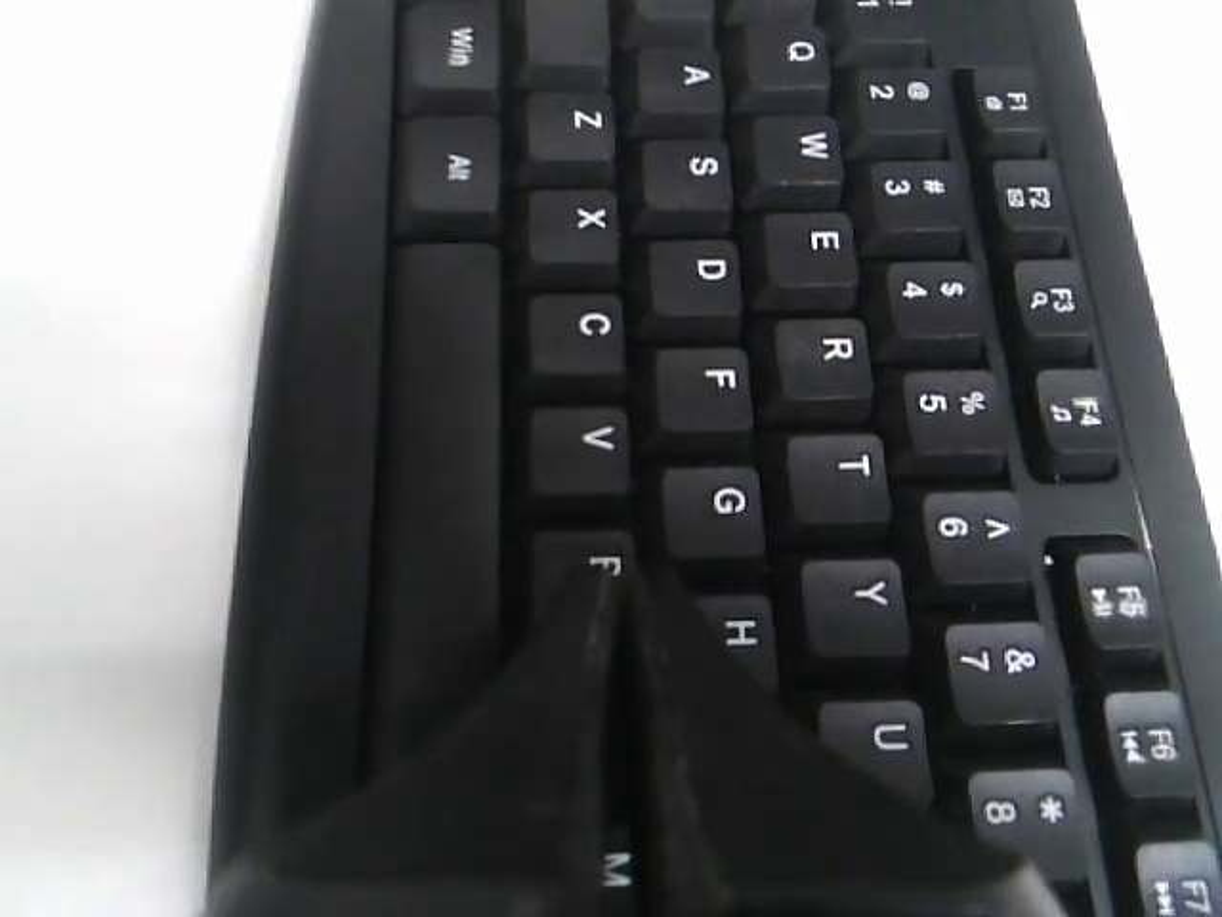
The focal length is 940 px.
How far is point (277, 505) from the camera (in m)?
0.140
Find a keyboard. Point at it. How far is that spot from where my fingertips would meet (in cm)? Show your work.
Where the fingertips would meet: at (621, 683), depth ≈ 12.0 cm
Keyboard: at (707, 287), depth ≈ 14.9 cm
Forward = object depth - fingertip depth = 14.9 - 12.0 = 2.9 cm
Right of the fingertips ≈ 1.4 cm
Down from the fingertips ≈ -5.5 cm
Total distance = sqrt(forward^2 + right^2 + down^2) = sqrt(2.9^2 + 1.4^2 + (-5.5)^2) = 6.4 cm
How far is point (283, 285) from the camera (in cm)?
15.3
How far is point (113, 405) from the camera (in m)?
0.156
